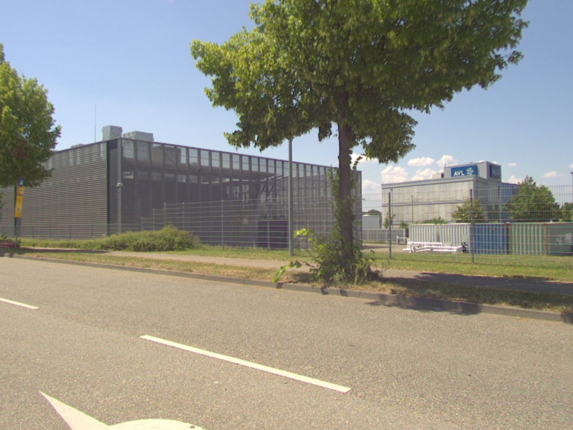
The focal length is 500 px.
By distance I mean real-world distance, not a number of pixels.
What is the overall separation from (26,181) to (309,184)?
114 ft

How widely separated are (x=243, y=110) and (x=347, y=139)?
240cm

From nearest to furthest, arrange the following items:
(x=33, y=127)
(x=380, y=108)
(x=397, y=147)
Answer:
(x=380, y=108) < (x=397, y=147) < (x=33, y=127)

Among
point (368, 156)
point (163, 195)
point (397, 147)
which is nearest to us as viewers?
point (397, 147)

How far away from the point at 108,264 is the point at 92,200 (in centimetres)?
2592

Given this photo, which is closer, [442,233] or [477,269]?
[477,269]

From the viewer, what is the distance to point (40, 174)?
69.2 feet

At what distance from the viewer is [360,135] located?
10.3m

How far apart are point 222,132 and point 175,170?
1174 inches

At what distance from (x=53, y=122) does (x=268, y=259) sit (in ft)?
41.4

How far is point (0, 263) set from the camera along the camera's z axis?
1633 cm

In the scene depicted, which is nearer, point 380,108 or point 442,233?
point 380,108

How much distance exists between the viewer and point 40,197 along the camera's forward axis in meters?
43.4

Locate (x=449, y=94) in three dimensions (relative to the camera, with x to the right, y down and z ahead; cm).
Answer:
(288, -207, 888)

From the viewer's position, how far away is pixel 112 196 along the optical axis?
1424 inches

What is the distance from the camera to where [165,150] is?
127ft

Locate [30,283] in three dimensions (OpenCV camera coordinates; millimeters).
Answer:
(-5786, 1507, 10976)

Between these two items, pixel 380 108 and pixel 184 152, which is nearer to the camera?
pixel 380 108

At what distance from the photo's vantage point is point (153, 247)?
20739 millimetres

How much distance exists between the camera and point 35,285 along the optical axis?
10595 millimetres

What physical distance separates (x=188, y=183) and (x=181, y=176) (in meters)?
0.85

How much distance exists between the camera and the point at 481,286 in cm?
898

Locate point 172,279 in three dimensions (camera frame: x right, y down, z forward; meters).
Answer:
(-2.63, 1.44, 11.31)
